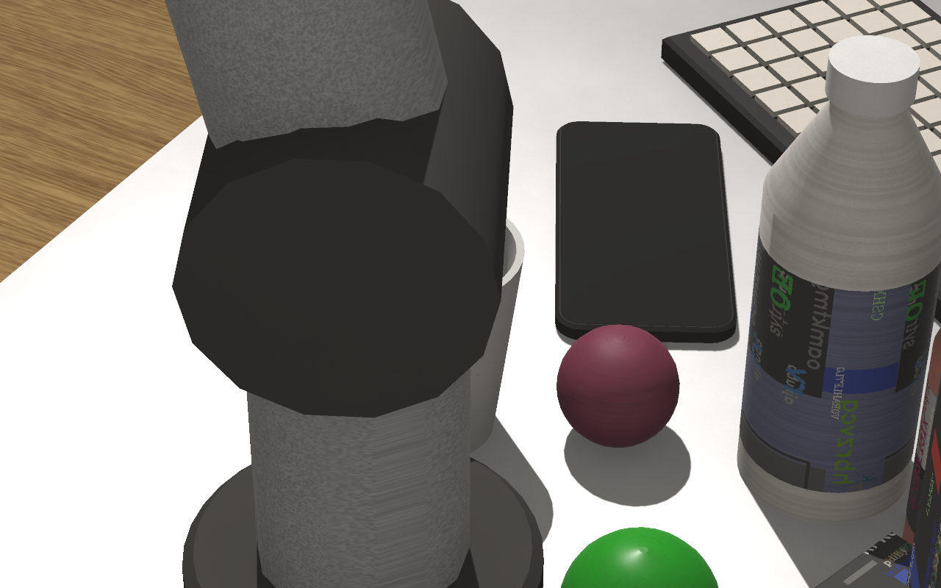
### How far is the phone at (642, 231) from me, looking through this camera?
Approx. 990 mm.

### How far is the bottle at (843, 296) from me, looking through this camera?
Approx. 797 mm.

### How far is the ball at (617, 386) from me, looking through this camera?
Approx. 862 mm.

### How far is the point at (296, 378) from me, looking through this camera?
Approx. 691 mm.

